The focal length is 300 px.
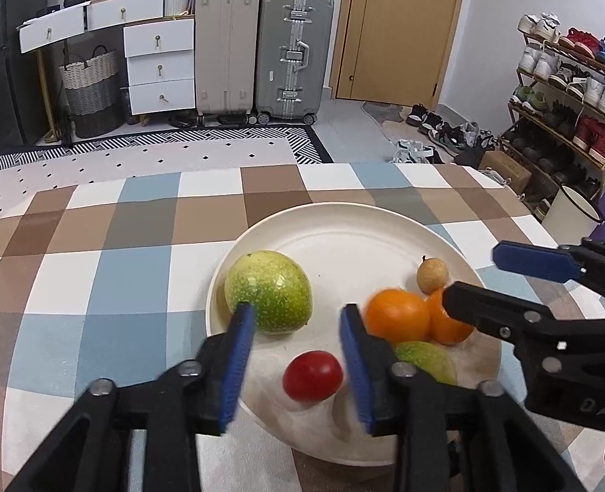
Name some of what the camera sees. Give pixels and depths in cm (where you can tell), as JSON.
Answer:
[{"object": "big green fruit", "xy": [269, 291], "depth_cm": 17.9}, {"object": "yellow-green fruit", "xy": [428, 360], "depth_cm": 14.7}, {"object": "red tomato", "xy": [313, 375], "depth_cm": 14.8}, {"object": "shoe rack", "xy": [570, 102]}, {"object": "checkered tablecloth", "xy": [85, 269], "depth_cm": 22.3}, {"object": "cream plate", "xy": [345, 239], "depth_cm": 27.8}]

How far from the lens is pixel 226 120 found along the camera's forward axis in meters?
1.608

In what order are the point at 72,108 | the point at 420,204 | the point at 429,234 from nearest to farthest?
1. the point at 429,234
2. the point at 420,204
3. the point at 72,108

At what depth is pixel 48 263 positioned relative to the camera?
0.713ft

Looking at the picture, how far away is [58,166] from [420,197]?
178.1 centimetres

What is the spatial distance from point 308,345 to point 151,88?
5.594 ft

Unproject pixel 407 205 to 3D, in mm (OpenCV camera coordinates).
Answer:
(128, -49, 349)

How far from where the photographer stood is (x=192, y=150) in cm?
140.1

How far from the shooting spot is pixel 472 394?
67 mm

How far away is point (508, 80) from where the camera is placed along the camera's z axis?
4.968 ft

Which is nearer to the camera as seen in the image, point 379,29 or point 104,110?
point 104,110

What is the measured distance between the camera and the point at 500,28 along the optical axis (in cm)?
139.6

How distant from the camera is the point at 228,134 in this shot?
155.1 cm

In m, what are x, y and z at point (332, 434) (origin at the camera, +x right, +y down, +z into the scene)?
(0.019, 0.115, 0.157)

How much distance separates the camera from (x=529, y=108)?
1.214m

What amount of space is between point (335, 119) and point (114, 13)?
60.06 inches

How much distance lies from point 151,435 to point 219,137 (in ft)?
5.466

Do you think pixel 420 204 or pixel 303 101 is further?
pixel 303 101
